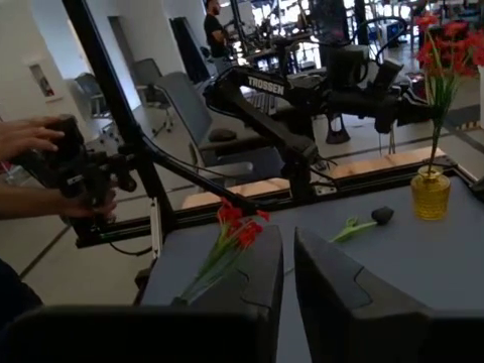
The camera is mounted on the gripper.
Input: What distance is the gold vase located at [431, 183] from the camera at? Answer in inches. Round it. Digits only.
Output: 25
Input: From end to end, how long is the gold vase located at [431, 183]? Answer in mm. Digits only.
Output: 103
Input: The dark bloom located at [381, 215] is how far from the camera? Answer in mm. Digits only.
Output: 685
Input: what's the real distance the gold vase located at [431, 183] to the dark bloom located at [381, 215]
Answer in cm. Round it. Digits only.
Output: 11
